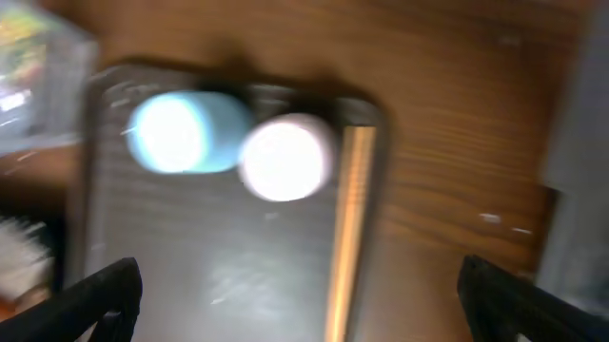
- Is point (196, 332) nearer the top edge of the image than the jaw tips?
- no
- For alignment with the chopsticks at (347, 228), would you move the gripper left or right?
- right
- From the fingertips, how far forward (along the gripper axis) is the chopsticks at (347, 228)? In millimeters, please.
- 178 millimeters
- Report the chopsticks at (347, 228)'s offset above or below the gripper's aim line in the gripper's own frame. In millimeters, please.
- 105 millimeters down
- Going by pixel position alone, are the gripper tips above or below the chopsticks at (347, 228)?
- below
